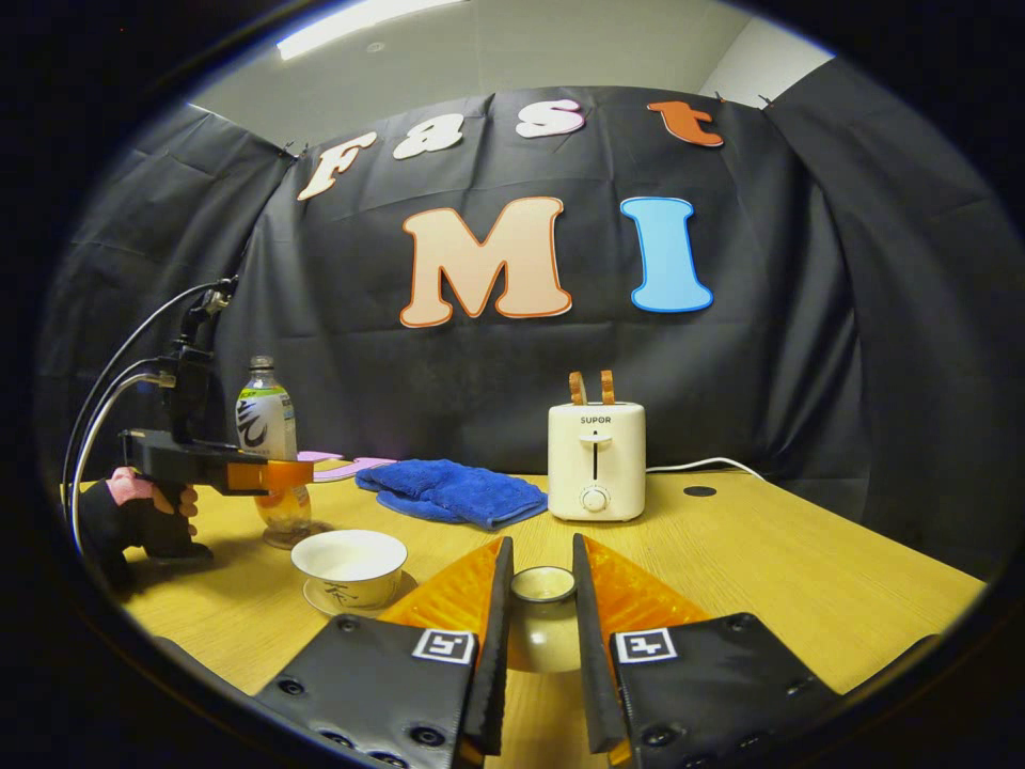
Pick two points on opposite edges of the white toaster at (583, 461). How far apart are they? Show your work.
Real size ≈ 12.5 cm
Edges: (548, 461), (645, 461)
Apparent size = 645 - 548 = 97 px
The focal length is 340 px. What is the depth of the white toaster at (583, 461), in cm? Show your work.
Depth = focal length × real size / apparent size = 340 × 12.5 / 97 = 43.8 cm
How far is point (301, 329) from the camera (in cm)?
81.2
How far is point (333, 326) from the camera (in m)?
0.793
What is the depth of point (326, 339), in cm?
80.0
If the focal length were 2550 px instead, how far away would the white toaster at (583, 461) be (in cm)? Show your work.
Depth = focal length × real size / apparent size = 2550 × 12.5 / 97 = 328.6 cm
